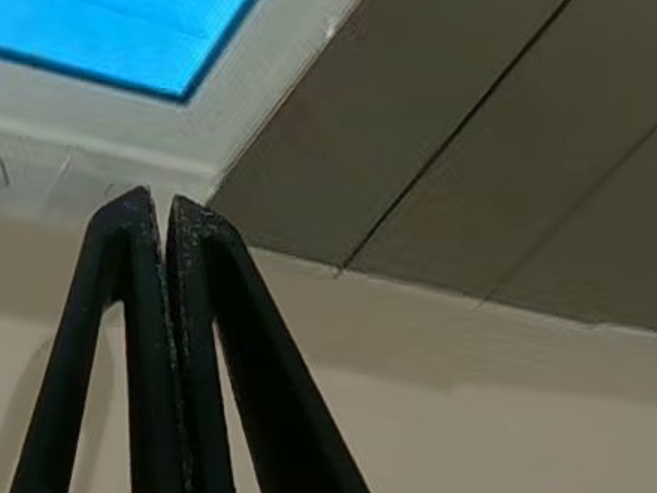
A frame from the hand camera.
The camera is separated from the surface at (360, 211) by 6 inches.
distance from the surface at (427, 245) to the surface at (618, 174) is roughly 1 inch
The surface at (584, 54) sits 6 inches from the camera.
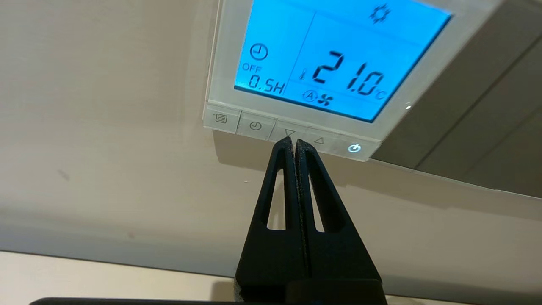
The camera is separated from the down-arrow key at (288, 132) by 5 inches.
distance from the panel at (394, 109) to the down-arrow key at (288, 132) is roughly 2 inches
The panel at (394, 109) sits 5 inches from the camera.
